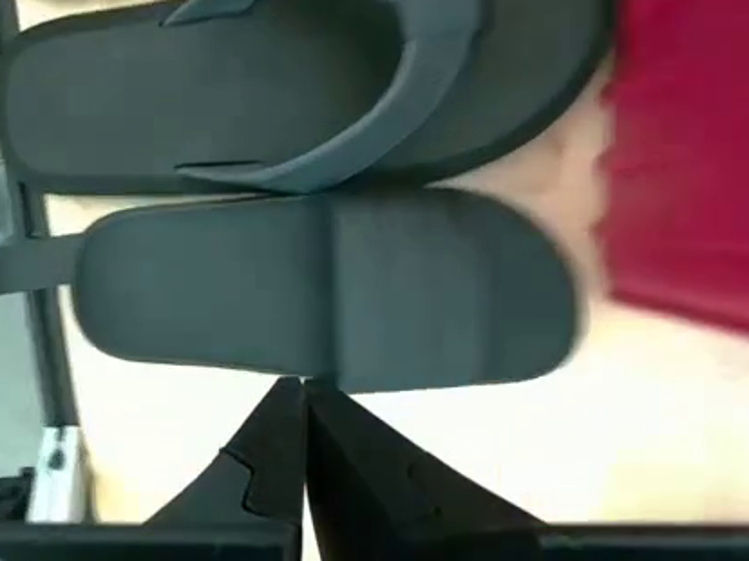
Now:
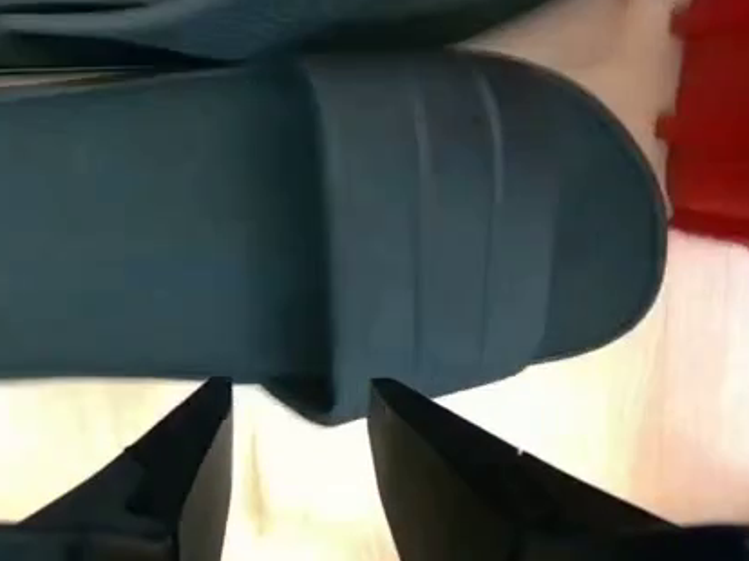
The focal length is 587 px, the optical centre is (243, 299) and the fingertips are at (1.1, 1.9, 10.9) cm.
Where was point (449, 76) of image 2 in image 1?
[417, 204]
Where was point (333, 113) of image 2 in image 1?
[345, 225]
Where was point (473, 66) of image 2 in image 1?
[433, 198]
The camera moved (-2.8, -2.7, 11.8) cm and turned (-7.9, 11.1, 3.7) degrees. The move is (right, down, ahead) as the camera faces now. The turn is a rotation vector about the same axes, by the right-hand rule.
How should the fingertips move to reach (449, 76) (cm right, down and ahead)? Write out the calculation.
Same point in image 1: (417, 204)
Lens distortion: small
Corrected for the turn = (417, 204) rotated by (7.9, -11.1, -3.7) degrees = (293, 116)
Parallax in x = 293 - 449 = -156 px
Pixels from centre = 293 - 243 = 50 px
Depth = (focal length * move right - pixels from centre * move ahead) / parallax = (587 * (-2.8) - 50 * 11.8) / (-156) = (-1643.6 - 590) / (-156) = -2233.6 / (-156) = 14.3 cm
Right of the camera = (x - centre x) * depth / focal length = (449 - 243) * 14.3 / 587 = 5.0 cm
Down from the camera = (y - centre y) * depth / focal length = (76 - 299) * 14.3 / 587 = -5.4 cm
From the fingertips = (right, down, depth) - fingertips = (5.0, -5.4, 14.3) - (1.1, 1.9, 10.9) = (3.9, -7.3, 3.4) cm
If I closed now, would that point be between the fingertips? no
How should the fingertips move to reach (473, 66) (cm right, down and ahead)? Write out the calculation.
Same point in image 1: (433, 198)
Lens distortion: small
Corrected for the turn = (433, 198) rotated by (7.9, -11.1, -3.7) degrees = (308, 110)
Parallax in x = 308 - 473 = -165 px
Pixels from centre = 308 - 243 = 65 px
Depth = (focal length * move right - pixels from centre * move ahead) / parallax = (587 * (-2.8) - 65 * 11.8) / (-165) = (-1643.6 - 767) / (-165) = -2410.6 / (-165) = 14.6 cm
Right of the camera = (x - centre x) * depth / focal length = (473 - 243) * 14.6 / 587 = 5.7 cm
Down from the camera = (y - centre y) * depth / focal length = (66 - 299) * 14.6 / 587 = -5.8 cm
From the fingertips = (right, down, depth) - fingertips = (5.7, -5.8, 14.6) - (1.1, 1.9, 10.9) = (4.6, -7.7, 3.7) cm
If I closed now, would that point be between the fingertips? no
